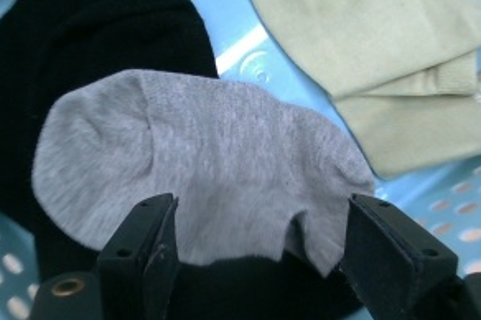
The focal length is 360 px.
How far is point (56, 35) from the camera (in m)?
0.140
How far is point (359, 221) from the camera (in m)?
0.094
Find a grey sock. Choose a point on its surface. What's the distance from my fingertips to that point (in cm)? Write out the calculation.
Where the fingertips would meet: at (258, 221), depth ≈ 11.4 cm
Grey sock: at (150, 134), depth ≈ 14.4 cm
Ahead = object depth - fingertip depth = 14.4 - 11.4 = 3.0 cm
Right of the fingertips ≈ -4.0 cm
Down from the fingertips ≈ -3.3 cm
Distance = sqrt(ahead^2 + right^2 + down^2) = sqrt(3.0^2 + (-4.0)^2 + (-3.3)^2) = 6.0 cm
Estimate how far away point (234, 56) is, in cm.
17.1
